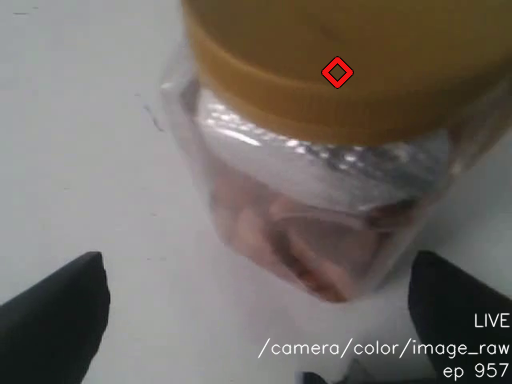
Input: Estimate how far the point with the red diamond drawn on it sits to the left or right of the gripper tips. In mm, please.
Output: right 14 millimetres
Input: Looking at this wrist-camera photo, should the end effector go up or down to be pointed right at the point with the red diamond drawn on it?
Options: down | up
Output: up
